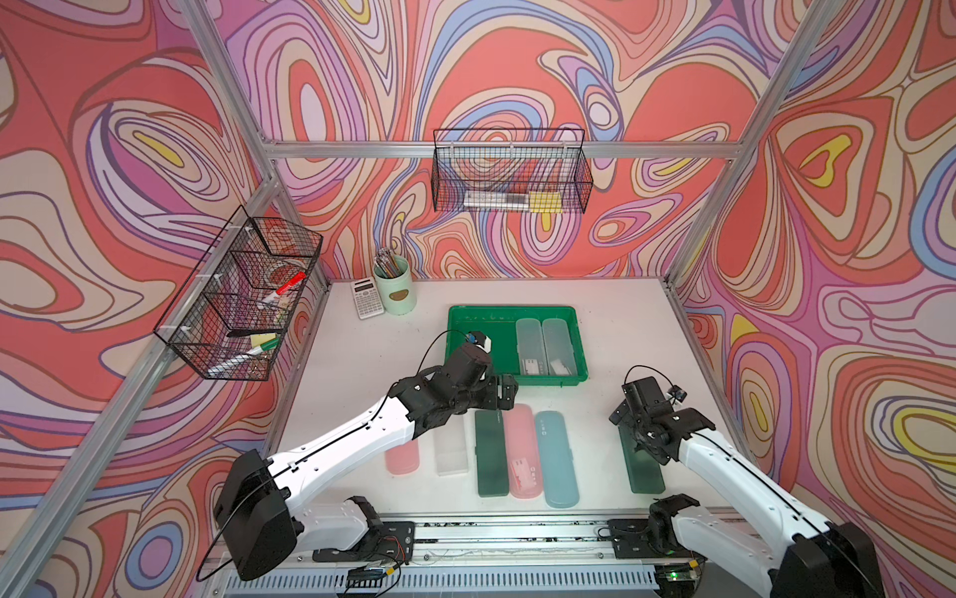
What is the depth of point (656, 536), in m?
0.672
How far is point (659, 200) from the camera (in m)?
1.053
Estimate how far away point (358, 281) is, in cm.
121.8
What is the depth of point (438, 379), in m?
0.596
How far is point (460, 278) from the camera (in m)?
1.270
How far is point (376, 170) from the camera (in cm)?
97.7
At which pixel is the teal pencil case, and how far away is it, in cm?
(560, 481), 82.2 cm
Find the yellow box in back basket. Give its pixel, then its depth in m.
(552, 202), 0.938 m
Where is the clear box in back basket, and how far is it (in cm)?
(491, 201), 83.5 cm
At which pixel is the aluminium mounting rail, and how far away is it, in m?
(563, 539), 0.763 m
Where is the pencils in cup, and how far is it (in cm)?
(385, 260), 103.9 cm
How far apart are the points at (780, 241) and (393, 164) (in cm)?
94.5
